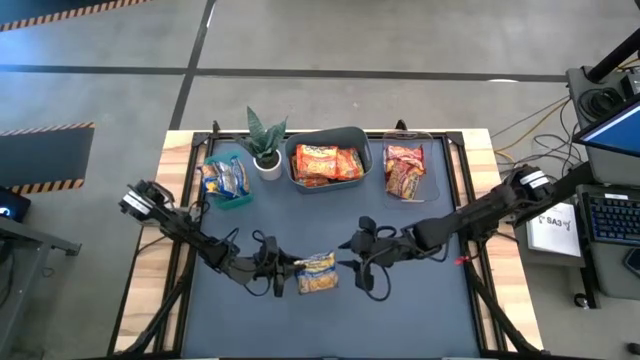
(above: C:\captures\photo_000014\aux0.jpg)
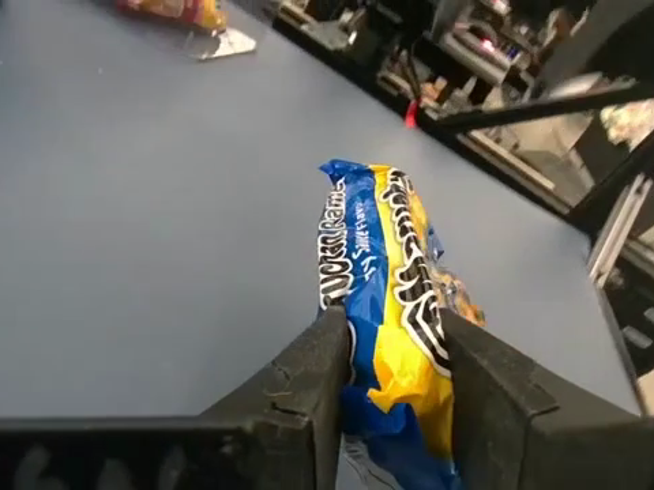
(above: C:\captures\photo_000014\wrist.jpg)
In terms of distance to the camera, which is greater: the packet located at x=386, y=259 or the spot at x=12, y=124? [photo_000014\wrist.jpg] The spot at x=12, y=124.
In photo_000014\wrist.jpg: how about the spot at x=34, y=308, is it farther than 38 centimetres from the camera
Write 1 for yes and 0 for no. 0
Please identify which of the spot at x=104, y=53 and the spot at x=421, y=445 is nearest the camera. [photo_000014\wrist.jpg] The spot at x=421, y=445.
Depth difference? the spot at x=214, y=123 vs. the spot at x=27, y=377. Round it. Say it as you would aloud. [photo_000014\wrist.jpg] Eighteen centimetres.
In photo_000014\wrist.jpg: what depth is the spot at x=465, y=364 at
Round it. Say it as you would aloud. Eight centimetres.
